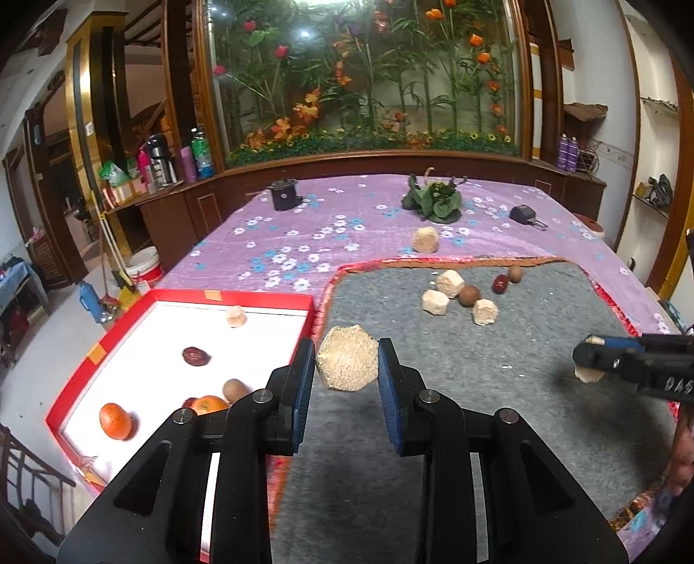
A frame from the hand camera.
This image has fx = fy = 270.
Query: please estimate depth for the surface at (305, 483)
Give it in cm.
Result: around 14.2 centimetres
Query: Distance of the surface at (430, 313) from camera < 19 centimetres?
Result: no
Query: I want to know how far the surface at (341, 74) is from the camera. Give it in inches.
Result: around 42.2 inches
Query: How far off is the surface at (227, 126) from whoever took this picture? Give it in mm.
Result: around 1267 millimetres
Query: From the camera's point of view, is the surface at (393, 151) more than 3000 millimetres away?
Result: no
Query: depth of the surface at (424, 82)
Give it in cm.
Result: around 108.8 centimetres
